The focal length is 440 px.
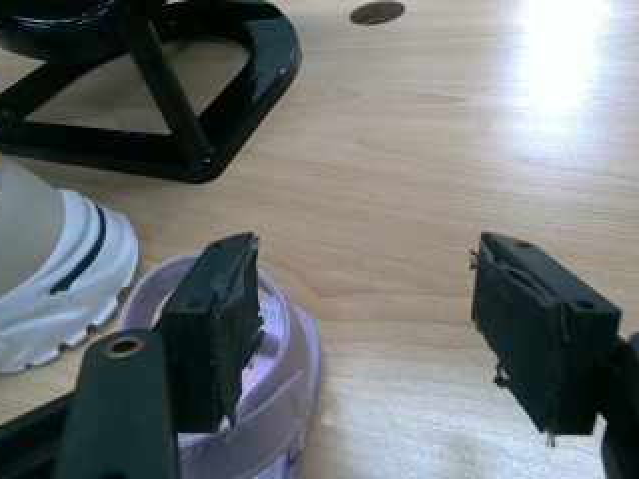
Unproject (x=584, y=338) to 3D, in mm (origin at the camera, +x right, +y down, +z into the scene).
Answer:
(42, 16, 68)

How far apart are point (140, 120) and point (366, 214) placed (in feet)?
0.69

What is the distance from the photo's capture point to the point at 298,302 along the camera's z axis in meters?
0.19

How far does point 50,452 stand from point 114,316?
157mm

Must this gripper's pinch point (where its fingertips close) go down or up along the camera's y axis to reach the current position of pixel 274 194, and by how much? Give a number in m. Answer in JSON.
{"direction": "up", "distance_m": 0.032}

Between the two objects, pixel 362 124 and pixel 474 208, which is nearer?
pixel 474 208

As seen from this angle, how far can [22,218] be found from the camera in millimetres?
178

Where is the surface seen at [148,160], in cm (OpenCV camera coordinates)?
(-10.6, -4.9, 27.3)

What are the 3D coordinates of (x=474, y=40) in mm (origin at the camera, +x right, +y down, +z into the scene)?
(114, -146, 315)

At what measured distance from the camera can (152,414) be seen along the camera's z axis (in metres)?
0.05

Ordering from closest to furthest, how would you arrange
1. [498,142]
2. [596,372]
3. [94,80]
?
[596,372] < [498,142] < [94,80]

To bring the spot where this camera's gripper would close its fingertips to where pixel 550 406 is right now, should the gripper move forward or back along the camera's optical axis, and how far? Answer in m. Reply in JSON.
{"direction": "back", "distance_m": 0.040}

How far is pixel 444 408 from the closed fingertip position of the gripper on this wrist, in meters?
0.07

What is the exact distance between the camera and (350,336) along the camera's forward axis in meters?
0.18

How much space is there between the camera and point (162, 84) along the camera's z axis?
222mm

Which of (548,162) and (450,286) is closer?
(450,286)

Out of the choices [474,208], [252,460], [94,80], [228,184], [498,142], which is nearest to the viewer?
[252,460]

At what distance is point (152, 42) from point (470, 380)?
205 mm

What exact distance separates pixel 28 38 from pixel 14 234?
0.10 metres

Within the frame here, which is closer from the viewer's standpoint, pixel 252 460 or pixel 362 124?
pixel 252 460

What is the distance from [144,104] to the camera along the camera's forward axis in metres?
0.35

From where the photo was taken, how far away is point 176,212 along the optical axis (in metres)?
0.25

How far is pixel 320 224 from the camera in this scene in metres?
0.22

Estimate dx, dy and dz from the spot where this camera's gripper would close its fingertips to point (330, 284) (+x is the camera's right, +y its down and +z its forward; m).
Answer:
(-0.006, 0.014, 0.085)

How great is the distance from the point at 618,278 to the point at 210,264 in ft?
0.54

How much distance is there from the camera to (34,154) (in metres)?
0.32

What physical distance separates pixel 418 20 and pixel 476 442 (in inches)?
12.80
